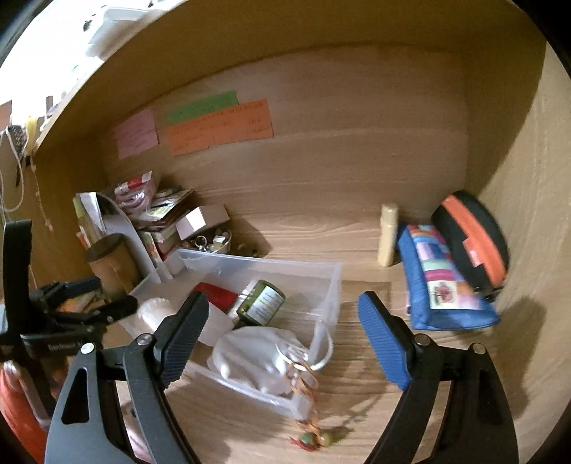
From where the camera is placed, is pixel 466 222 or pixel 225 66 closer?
pixel 466 222

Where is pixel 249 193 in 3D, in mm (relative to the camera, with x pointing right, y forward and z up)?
(-57, 381, 76)

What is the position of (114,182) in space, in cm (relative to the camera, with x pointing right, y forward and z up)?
(-44.4, 44.5, 14.4)

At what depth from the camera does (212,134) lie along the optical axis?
0.338 meters

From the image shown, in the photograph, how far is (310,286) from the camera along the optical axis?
0.272 metres

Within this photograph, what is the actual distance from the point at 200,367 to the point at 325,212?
29.6 cm

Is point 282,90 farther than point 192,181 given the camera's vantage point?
No

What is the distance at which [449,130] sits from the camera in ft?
0.766

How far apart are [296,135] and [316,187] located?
0.089 meters

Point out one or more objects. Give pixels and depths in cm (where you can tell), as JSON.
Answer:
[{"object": "cream bottle", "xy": [388, 234], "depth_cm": 29.8}, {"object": "white pouch", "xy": [253, 355], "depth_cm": 17.0}, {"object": "clear plastic bin", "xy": [330, 286]}, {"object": "black-orange case", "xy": [471, 237], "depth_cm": 17.7}, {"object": "blue patchwork pouch", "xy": [443, 277], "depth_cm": 20.1}, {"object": "green jar", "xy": [262, 303], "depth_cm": 25.0}]

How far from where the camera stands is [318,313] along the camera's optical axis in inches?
10.83

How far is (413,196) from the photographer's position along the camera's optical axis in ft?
1.003

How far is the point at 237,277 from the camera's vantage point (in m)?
0.319

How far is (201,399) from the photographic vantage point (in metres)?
0.183

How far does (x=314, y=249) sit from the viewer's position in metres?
0.401

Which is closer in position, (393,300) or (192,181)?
(393,300)

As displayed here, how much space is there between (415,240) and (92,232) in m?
0.586
